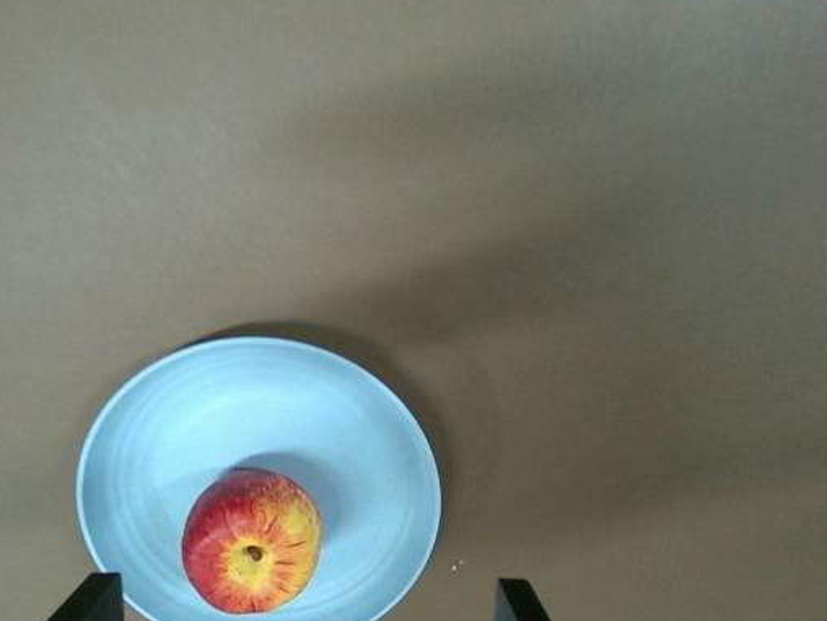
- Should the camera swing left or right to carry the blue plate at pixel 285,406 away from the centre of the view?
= right
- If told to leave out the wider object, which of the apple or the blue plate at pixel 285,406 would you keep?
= the apple
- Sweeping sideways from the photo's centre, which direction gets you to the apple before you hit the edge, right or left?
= left
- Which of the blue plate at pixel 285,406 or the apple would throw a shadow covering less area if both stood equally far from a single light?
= the apple
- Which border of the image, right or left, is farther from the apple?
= right
